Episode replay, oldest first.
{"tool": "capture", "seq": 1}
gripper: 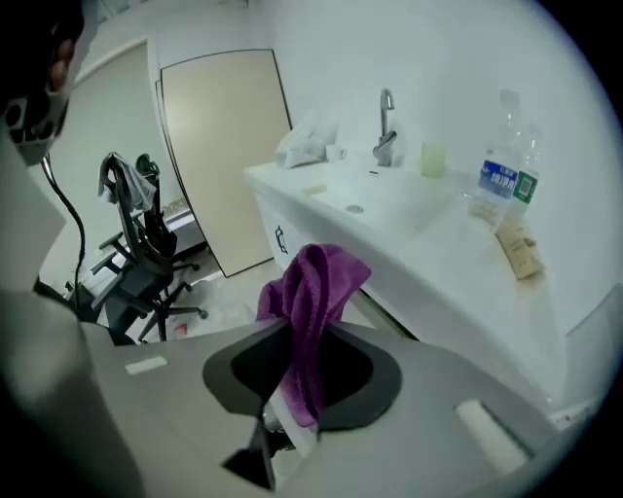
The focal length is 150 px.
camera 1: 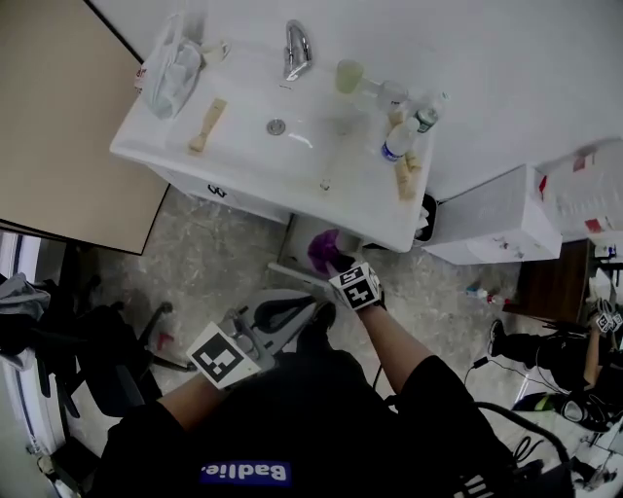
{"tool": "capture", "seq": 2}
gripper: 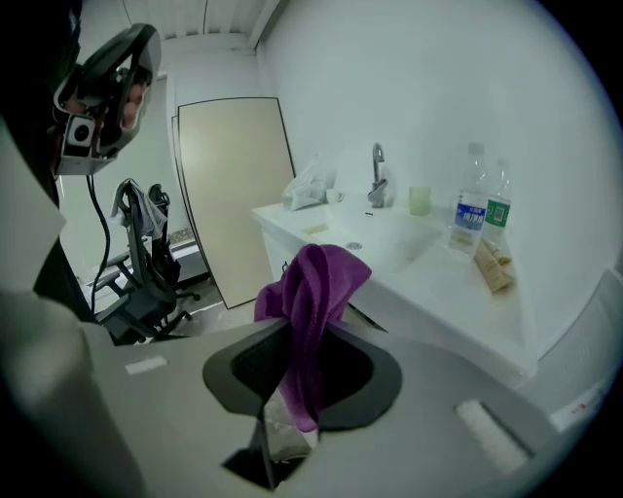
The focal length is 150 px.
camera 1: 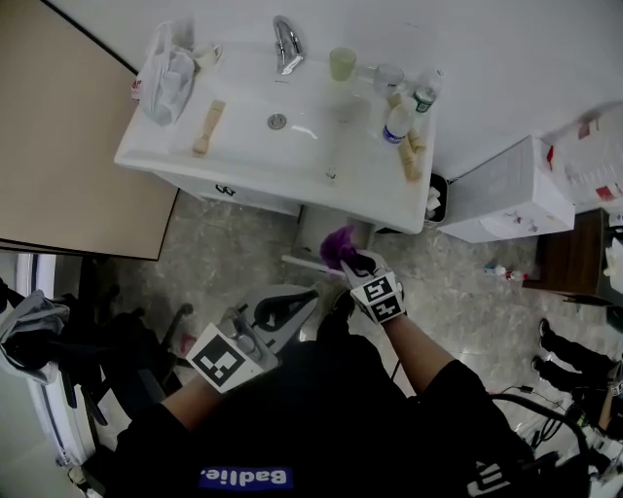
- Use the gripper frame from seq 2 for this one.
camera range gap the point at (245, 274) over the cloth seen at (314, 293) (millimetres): 1136
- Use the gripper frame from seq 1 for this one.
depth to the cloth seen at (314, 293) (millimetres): 90
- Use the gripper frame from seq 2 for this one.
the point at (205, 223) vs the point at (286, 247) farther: point at (205, 223)
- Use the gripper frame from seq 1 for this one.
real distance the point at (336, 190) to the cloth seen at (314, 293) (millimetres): 629
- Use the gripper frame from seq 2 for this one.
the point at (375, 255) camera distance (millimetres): 509
